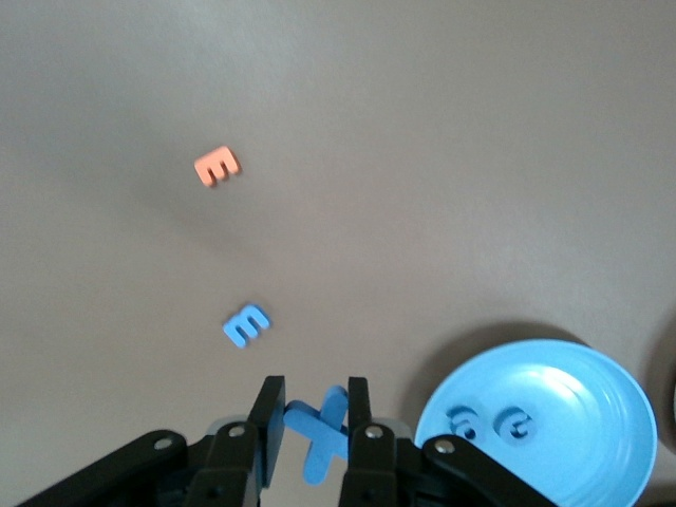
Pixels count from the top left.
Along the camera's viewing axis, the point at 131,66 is 32 centimetres out.
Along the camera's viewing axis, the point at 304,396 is 37 centimetres out.
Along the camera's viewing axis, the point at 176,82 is 32 centimetres out.
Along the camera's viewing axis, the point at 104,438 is 38 centimetres out.
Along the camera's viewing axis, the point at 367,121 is 32 centimetres out.
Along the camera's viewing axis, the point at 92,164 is 33 centimetres out.
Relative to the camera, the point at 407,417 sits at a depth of 37 centimetres.
